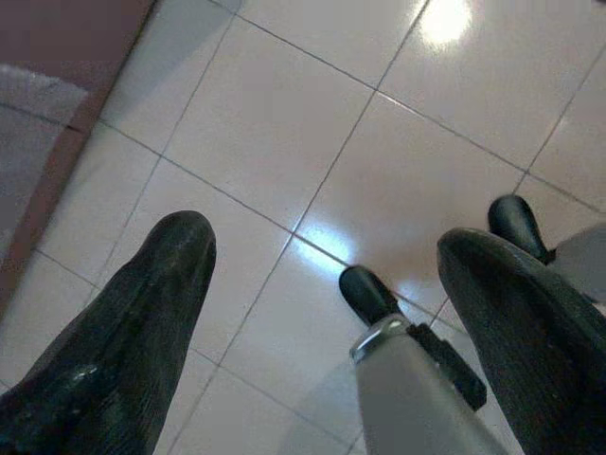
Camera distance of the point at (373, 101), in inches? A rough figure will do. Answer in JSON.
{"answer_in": 26}

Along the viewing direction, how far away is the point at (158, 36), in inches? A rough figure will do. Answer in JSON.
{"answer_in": 27}

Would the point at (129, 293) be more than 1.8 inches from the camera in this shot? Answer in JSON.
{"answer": true}

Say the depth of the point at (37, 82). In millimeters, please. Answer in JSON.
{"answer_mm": 540}

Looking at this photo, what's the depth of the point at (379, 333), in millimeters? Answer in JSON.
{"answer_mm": 365}

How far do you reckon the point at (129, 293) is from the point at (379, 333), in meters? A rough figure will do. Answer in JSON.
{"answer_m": 0.33}

